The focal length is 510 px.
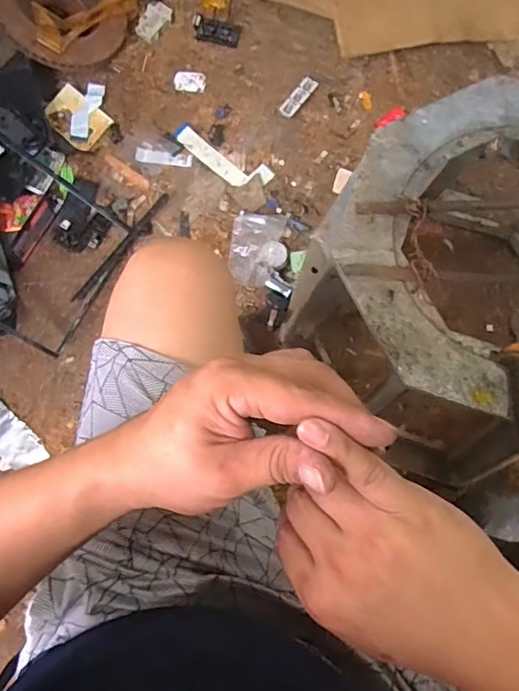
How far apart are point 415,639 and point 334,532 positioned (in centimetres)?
5.7

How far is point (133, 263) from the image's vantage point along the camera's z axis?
0.437 m

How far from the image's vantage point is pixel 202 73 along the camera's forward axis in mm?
1045

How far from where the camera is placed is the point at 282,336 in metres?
0.896

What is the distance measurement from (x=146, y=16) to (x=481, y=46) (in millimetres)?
688

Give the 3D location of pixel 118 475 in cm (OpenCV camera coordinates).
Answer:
(-6.9, 6.3, 25.0)

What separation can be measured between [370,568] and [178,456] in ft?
0.319

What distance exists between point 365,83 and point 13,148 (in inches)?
27.27

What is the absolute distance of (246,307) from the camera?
0.937m

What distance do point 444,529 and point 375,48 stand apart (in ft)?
3.497

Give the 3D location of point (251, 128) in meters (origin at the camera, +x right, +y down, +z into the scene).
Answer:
(-0.015, -0.434, 1.024)

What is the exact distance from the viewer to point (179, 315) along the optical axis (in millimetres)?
426

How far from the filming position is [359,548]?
228 mm

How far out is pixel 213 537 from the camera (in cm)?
41.1

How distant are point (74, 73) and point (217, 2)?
0.325 m

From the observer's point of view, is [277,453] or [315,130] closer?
[277,453]

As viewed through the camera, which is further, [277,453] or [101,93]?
[101,93]

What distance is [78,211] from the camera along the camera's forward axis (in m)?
0.954

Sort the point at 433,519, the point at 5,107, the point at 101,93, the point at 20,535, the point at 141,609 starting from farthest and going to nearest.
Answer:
1. the point at 101,93
2. the point at 5,107
3. the point at 141,609
4. the point at 20,535
5. the point at 433,519

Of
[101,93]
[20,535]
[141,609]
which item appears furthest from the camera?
[101,93]

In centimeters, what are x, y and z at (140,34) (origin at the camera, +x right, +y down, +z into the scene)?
(-24.1, -62.9, 103.9)

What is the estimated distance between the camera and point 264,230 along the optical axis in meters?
0.953

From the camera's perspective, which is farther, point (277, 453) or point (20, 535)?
point (20, 535)
